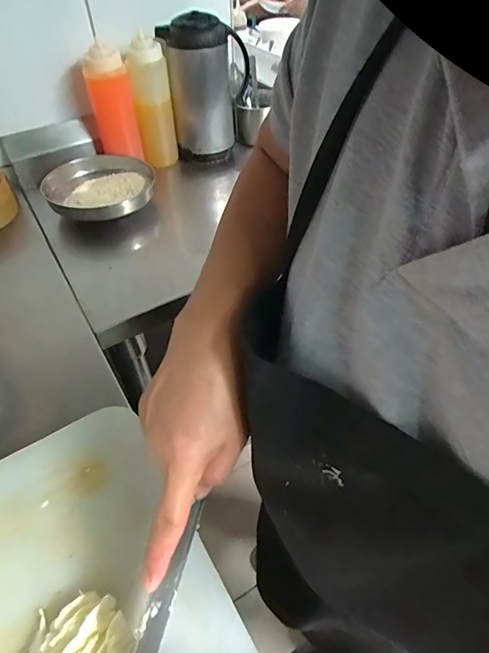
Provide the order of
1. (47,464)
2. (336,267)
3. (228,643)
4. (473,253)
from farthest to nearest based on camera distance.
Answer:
(47,464) > (228,643) > (336,267) > (473,253)

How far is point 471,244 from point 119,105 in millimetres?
847

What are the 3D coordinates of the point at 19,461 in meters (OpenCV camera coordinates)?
(-0.230, 0.138, 0.423)

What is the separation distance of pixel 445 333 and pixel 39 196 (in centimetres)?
85.2

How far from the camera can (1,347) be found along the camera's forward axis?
64.6 cm

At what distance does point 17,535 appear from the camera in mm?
374

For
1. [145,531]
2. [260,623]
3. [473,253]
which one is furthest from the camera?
[260,623]

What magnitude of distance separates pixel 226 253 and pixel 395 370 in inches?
7.08

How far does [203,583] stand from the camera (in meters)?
0.336

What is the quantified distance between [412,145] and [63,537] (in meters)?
0.403

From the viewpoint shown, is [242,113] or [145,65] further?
[242,113]

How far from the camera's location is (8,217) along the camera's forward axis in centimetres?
76.2

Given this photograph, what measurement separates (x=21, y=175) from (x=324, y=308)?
82.2cm

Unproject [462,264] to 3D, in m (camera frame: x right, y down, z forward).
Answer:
(0.083, -0.023, 0.157)

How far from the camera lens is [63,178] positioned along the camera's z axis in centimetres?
80.7

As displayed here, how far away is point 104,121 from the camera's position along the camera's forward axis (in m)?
0.818

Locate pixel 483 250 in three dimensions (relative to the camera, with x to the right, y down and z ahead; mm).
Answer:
(85, -27, 148)

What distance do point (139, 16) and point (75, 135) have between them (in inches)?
10.58

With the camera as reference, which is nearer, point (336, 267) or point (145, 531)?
point (336, 267)

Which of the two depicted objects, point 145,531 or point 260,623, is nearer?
point 145,531

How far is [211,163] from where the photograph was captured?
0.935 metres

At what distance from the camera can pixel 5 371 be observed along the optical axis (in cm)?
63.3

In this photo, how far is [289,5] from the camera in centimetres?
147.8
